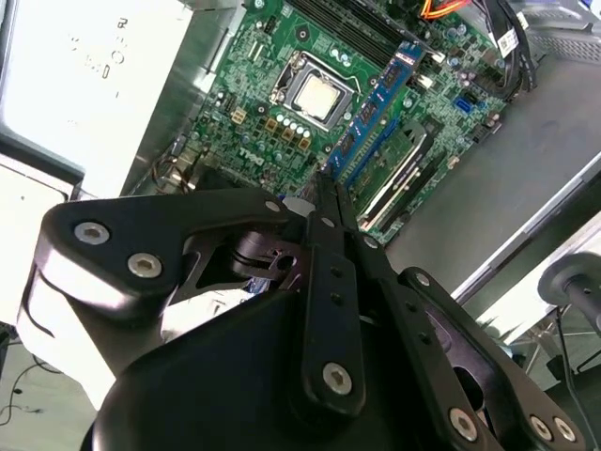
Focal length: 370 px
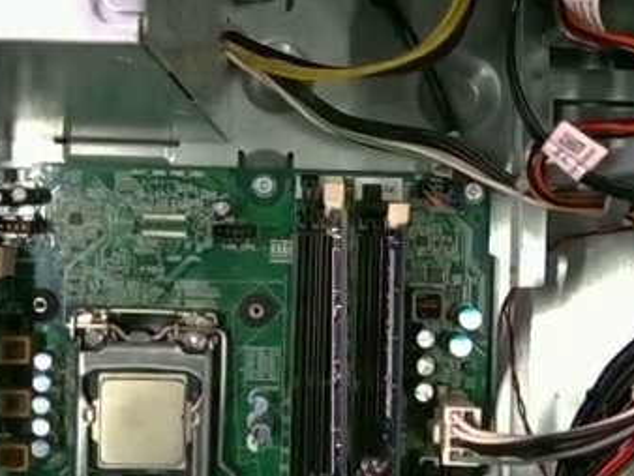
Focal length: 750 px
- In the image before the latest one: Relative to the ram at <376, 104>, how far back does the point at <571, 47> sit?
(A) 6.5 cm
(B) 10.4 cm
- B
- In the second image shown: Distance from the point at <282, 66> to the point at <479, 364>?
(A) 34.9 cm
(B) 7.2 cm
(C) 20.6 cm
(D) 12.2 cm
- D
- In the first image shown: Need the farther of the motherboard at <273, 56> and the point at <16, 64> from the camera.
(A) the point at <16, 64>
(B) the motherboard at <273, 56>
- B
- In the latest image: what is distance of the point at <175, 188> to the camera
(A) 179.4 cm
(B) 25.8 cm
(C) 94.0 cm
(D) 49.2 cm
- B
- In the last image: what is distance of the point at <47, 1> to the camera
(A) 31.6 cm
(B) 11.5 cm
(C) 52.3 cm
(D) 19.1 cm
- B
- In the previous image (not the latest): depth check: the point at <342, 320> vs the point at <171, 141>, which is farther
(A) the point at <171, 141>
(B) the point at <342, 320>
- A
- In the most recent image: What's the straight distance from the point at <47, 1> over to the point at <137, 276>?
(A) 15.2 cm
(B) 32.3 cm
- A
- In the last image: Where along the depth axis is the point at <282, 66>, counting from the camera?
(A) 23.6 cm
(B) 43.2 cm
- A
